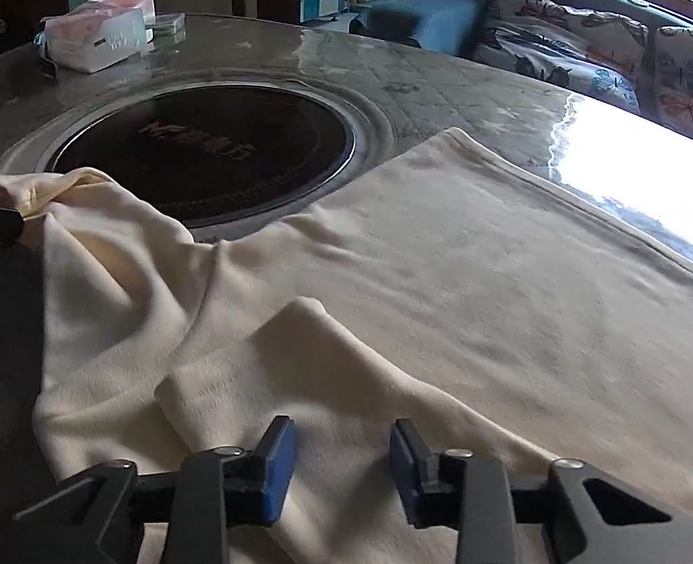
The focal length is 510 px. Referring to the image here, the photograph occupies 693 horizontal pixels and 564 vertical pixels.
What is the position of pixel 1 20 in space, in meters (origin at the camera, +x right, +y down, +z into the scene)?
(-3.133, -2.474, 3.387)

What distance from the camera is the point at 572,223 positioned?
29.4 cm

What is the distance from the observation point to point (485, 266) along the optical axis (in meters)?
0.252

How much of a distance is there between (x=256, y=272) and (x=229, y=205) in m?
0.084

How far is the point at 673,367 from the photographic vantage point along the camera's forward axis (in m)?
0.205

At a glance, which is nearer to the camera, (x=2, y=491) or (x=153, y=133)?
(x=2, y=491)

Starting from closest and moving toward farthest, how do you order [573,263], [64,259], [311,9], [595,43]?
[64,259] < [573,263] < [595,43] < [311,9]

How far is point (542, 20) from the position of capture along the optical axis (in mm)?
1555

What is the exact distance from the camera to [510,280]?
246 mm

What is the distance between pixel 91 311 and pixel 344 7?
12.906 ft

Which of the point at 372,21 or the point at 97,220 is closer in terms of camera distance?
the point at 97,220

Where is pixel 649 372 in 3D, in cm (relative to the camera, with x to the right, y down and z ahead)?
(14.1, 4.0, 20.2)

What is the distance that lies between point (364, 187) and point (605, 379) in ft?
0.564

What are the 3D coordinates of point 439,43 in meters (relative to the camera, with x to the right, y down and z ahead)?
(0.286, -0.736, 1.421)

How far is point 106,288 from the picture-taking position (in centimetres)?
20.9

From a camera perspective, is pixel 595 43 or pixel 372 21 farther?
pixel 595 43

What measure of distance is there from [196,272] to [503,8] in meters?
1.842

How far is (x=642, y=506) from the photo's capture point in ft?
0.222

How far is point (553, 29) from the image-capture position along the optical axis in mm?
1535

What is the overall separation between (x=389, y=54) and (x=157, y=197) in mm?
359

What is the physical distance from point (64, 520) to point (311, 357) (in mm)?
127

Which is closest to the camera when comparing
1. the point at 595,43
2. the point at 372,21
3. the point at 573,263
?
the point at 573,263

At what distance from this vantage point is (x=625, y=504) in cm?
7.1
